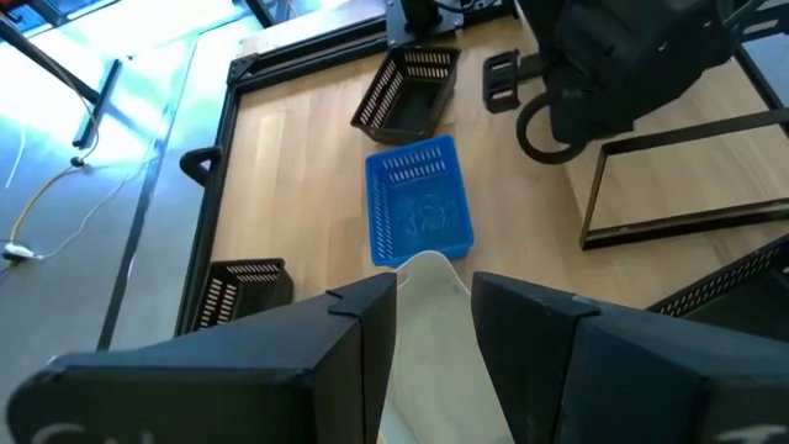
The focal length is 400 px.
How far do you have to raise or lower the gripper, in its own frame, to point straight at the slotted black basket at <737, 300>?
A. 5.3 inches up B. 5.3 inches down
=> B. 5.3 inches down
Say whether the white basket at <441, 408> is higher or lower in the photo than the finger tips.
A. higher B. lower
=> B. lower
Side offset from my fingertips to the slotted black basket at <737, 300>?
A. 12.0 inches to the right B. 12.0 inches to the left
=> A. 12.0 inches to the right
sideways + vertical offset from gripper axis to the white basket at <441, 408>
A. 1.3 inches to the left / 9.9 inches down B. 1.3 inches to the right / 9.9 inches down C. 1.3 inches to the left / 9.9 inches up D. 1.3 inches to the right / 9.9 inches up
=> B. 1.3 inches to the right / 9.9 inches down
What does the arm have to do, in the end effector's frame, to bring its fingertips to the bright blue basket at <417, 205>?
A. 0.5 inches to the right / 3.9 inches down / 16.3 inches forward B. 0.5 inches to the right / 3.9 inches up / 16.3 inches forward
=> A. 0.5 inches to the right / 3.9 inches down / 16.3 inches forward
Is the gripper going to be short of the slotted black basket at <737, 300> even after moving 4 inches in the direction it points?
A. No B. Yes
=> B. Yes
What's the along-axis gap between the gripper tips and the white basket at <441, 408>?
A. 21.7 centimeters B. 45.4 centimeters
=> A. 21.7 centimeters
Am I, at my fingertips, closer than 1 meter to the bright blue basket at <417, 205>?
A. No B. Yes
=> B. Yes
